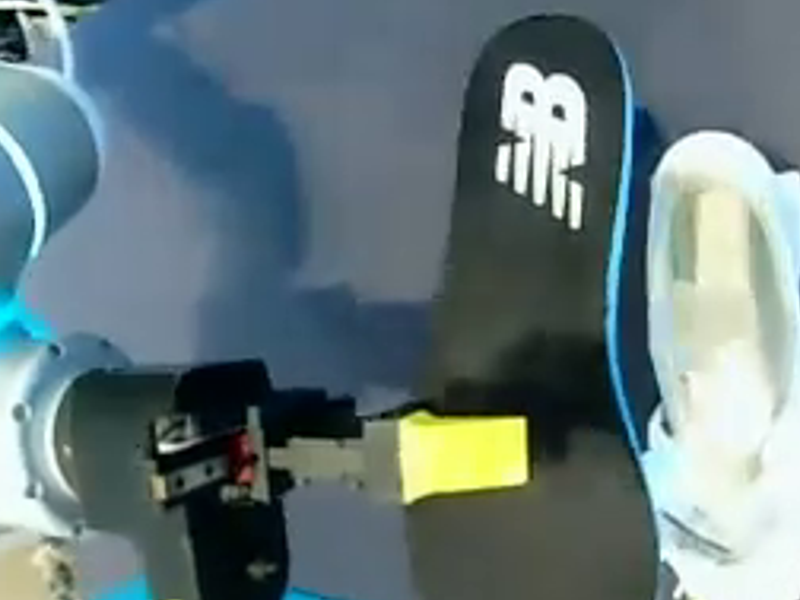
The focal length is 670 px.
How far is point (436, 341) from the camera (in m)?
0.224
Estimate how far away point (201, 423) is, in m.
0.209
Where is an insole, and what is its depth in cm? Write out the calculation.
Location: (541, 347)
Edges: (420, 388), (620, 377)
Span in pixels = √((620 - 420)² + (388 - 377)²) = 200 px
Real span ≈ 6.7 cm
Distance = focal length × real span / span in pixels = 670 × 6.7 / 200 = 22.4 cm
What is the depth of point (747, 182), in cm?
27.1
